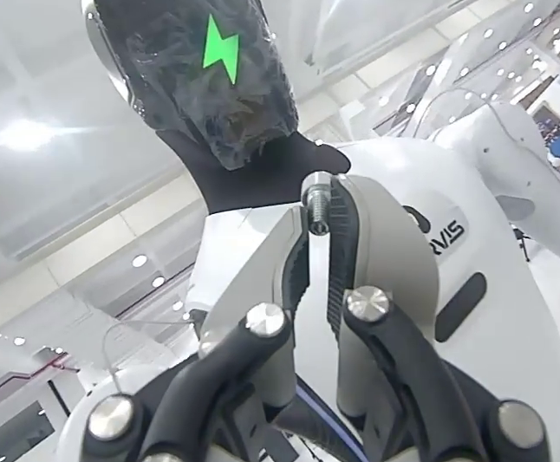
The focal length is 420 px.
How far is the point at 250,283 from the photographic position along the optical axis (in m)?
0.101

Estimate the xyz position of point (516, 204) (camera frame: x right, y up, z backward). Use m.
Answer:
(0.303, 0.035, -0.508)

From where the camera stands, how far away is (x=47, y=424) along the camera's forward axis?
234.86 inches

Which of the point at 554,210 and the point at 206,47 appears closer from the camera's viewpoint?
the point at 206,47

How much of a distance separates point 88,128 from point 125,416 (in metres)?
4.783

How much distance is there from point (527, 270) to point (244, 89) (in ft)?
1.024

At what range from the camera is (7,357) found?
17.164 ft

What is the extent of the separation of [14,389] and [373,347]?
23.329 feet

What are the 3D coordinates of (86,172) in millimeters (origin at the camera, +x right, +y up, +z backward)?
(-2147, 665, -4729)

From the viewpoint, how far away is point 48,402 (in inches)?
237.07

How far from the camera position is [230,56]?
1.213ft

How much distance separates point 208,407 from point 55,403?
23.419 feet

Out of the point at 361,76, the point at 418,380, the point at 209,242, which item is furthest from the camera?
the point at 361,76

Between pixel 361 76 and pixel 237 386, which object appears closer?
pixel 237 386

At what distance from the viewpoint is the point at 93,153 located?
15.008 ft

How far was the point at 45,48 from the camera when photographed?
354.1 cm

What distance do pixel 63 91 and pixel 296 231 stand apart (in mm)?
4467

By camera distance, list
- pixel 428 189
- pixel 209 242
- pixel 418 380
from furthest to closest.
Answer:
pixel 209 242 > pixel 428 189 > pixel 418 380

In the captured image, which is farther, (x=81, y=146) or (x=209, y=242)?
(x=81, y=146)

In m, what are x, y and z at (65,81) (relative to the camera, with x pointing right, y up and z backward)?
(-1.962, 1.384, -3.812)

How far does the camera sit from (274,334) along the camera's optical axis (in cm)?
8.5

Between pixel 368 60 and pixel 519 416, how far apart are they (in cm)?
629.0

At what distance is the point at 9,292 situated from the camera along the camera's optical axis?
4790 mm
